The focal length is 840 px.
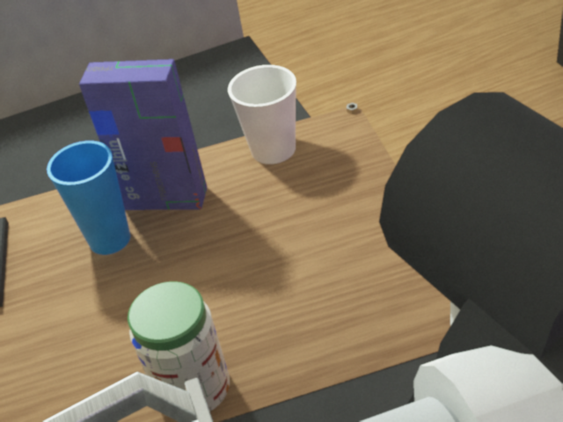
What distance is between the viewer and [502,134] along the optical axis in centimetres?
37.3

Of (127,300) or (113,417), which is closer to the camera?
(113,417)

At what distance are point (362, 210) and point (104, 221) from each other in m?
0.277

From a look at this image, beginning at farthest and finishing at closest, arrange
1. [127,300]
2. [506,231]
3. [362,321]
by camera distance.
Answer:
[127,300] → [362,321] → [506,231]

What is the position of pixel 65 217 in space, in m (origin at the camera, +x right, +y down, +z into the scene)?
(-0.250, 0.008, 0.973)

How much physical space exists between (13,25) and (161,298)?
597 mm

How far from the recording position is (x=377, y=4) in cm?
277.7

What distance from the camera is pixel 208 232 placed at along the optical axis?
3.034 feet

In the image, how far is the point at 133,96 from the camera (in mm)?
848

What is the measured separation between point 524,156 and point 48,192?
75.3 centimetres

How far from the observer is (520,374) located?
0.338 meters

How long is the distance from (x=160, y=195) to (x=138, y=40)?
36.9 centimetres

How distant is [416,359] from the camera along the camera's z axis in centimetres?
77.2

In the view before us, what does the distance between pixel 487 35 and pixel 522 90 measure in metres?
0.297

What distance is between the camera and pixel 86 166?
899mm

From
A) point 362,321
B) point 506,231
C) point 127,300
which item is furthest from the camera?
point 127,300

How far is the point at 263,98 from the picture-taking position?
996 mm

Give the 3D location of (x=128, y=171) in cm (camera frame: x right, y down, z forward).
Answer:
(-16.8, -4.3, 92.4)

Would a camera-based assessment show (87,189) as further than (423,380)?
Yes

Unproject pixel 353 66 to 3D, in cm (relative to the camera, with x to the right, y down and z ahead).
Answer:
(21.7, -43.8, 254.6)

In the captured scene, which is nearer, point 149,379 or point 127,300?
point 149,379

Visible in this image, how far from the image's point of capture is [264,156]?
0.986m

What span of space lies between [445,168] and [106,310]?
563 mm
